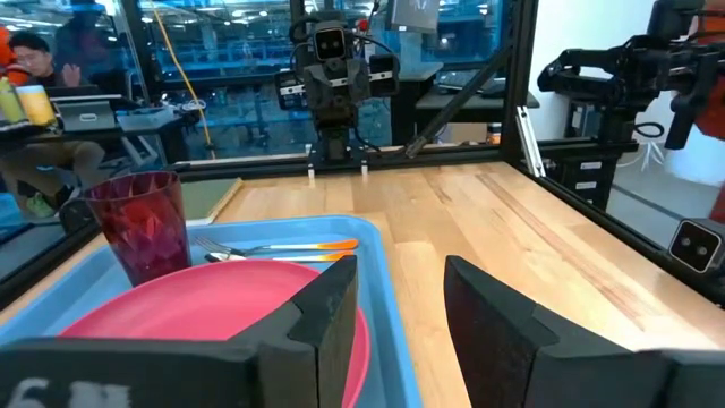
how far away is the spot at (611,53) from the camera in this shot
About 0.719 m
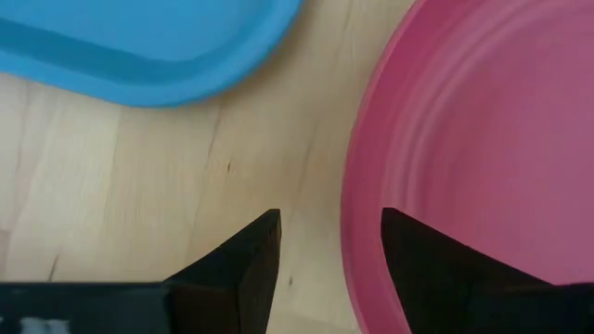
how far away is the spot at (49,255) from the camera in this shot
About 0.164 m
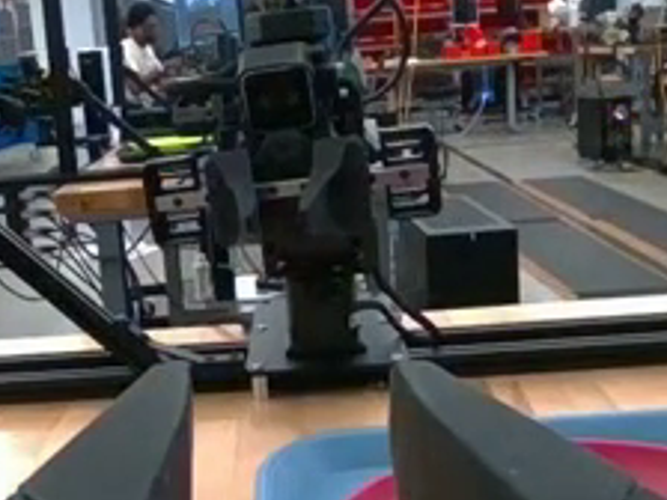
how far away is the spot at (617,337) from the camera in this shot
About 0.772 m
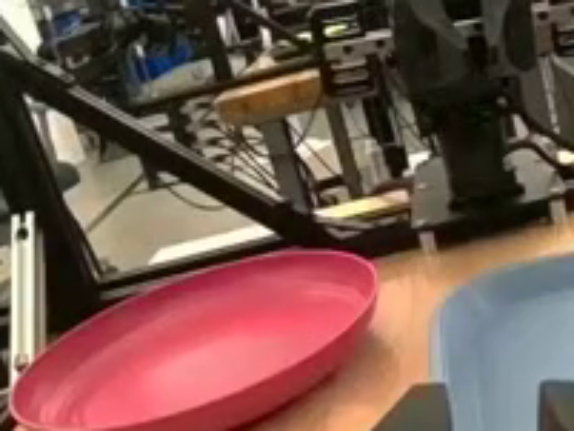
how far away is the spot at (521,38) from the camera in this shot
About 0.546 m
